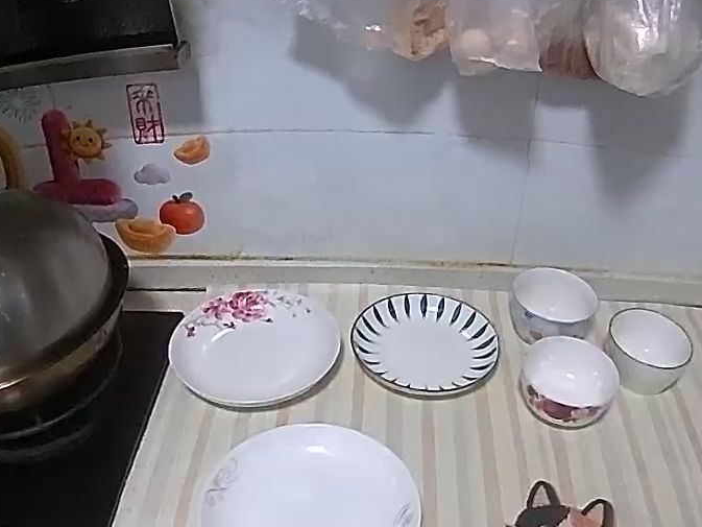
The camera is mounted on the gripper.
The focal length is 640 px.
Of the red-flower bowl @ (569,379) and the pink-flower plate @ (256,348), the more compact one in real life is the red-flower bowl.
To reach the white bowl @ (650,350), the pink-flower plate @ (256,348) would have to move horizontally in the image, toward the right.
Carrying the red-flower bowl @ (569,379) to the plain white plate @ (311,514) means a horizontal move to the left in the frame.
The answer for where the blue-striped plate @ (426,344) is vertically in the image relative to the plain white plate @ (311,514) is up.
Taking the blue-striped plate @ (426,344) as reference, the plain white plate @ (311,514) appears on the left side in the photo.
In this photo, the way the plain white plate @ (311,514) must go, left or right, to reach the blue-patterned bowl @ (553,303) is right.
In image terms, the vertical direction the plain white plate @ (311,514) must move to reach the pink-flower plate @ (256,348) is up.
